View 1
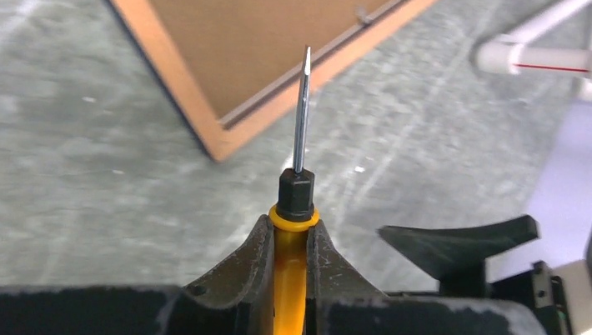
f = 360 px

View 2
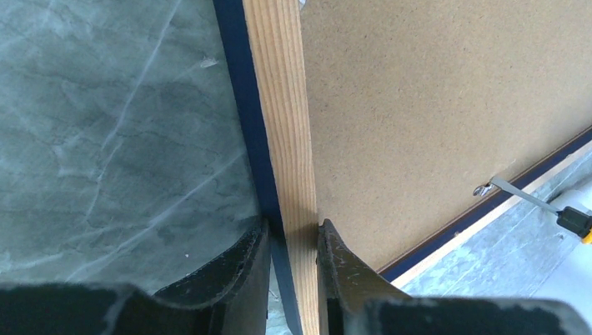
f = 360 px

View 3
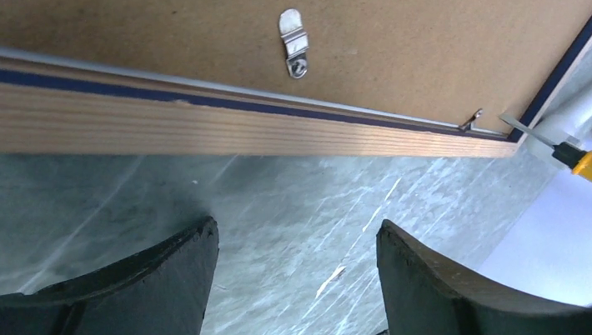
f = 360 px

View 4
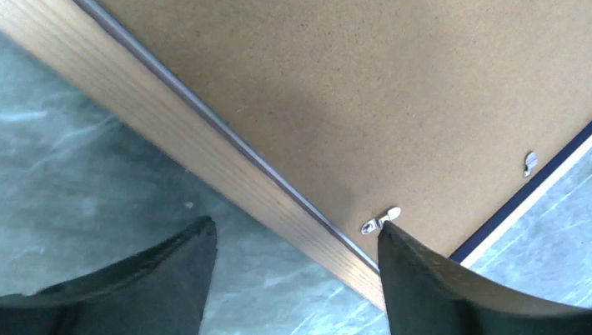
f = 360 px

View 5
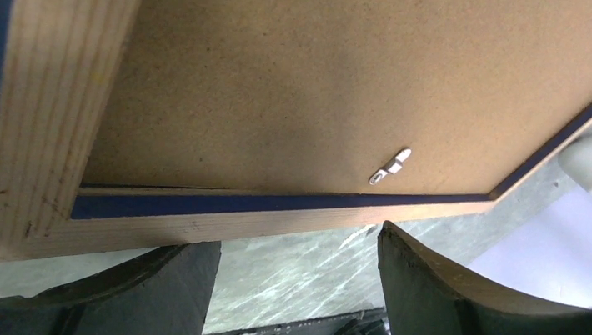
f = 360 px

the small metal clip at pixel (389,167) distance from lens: 167 mm
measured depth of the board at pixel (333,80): 109 mm
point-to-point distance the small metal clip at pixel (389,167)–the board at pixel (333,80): 72 mm
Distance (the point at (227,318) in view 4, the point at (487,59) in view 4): 181 mm
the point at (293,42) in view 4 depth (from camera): 122 mm
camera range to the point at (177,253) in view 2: 134 mm
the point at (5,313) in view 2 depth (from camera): 33 mm
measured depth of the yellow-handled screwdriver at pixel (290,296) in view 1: 133 mm
